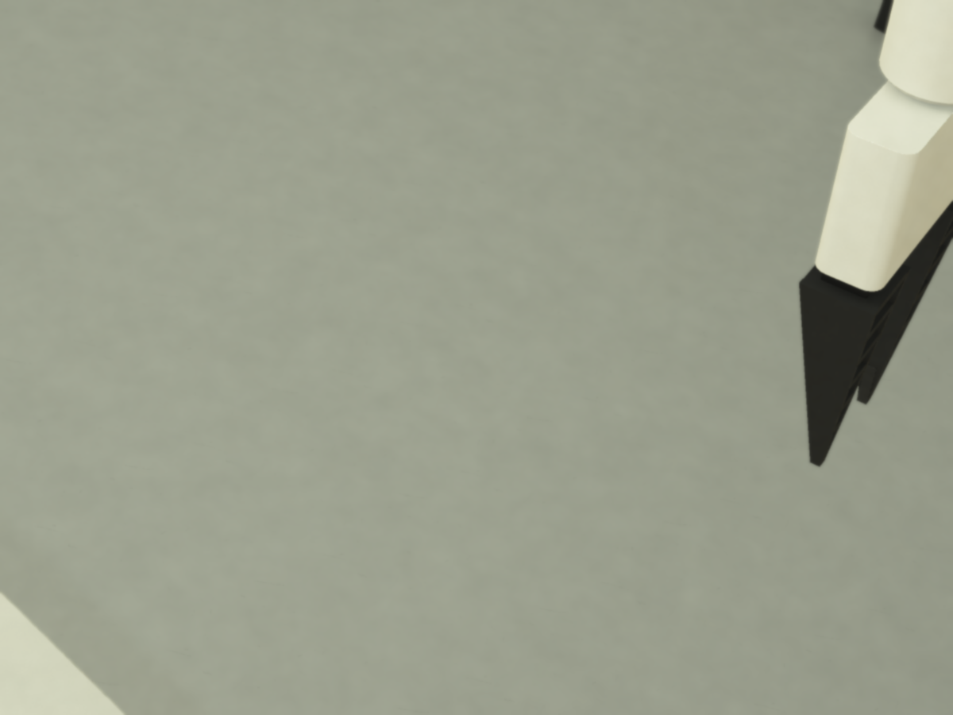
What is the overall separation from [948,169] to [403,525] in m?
1.711

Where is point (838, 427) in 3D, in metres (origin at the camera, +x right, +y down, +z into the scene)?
(0.142, 0.027, 0.741)

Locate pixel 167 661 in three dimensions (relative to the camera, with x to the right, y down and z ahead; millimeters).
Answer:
(-347, 342, 2121)

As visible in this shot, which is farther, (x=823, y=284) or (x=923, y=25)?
(x=823, y=284)

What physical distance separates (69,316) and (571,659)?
84.0 cm

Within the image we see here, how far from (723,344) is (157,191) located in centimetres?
86.3

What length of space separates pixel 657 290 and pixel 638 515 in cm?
49.1

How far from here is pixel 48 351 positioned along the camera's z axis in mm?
2481

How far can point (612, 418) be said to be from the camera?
2.573 meters

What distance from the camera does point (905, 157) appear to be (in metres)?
0.627

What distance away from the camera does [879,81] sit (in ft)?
11.204

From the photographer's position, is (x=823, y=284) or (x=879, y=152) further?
(x=823, y=284)

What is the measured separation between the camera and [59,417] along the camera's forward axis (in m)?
2.390

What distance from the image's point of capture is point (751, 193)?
10.039ft

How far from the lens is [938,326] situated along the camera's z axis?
2866 millimetres

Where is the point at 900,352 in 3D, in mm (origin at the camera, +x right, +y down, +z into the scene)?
(631, -8, 2801)

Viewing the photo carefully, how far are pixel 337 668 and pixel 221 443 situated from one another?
38.7 cm

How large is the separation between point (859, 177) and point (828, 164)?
2.585 m

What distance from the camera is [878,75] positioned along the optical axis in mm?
3432

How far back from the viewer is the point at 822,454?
2.460 feet
